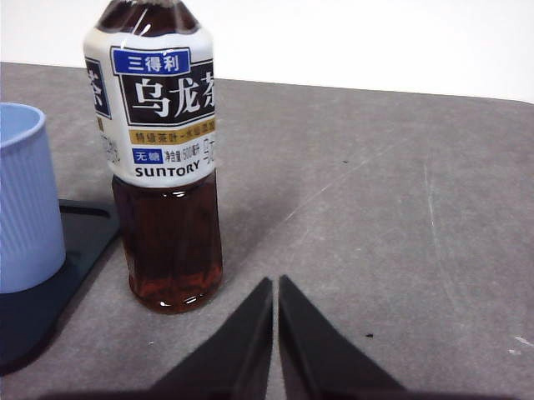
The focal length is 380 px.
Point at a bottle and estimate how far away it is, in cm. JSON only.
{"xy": [148, 53], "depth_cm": 16.1}
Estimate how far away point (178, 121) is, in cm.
17.8
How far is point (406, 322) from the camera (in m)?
0.254
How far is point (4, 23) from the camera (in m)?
0.651
